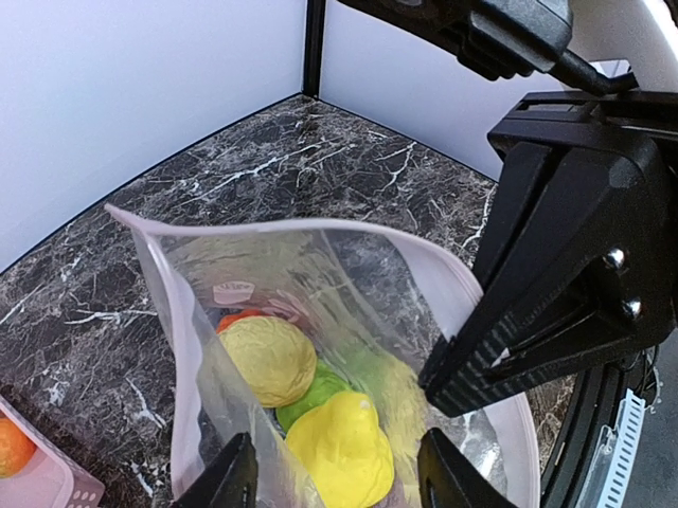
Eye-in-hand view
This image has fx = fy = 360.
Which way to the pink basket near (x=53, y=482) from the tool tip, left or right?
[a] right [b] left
[b]
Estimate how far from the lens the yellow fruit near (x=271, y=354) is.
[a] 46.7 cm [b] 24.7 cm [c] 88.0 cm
[b]
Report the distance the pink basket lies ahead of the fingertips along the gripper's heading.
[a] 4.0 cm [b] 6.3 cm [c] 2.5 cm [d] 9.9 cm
[b]
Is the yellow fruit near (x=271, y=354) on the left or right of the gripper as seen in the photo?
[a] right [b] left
[b]
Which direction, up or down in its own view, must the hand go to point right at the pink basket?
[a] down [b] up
[a]
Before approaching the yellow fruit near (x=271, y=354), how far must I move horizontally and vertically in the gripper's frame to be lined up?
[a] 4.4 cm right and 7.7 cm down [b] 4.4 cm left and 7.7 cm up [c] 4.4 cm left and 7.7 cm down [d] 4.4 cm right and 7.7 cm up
[c]
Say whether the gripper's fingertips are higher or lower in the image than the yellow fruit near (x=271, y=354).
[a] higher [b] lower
[b]
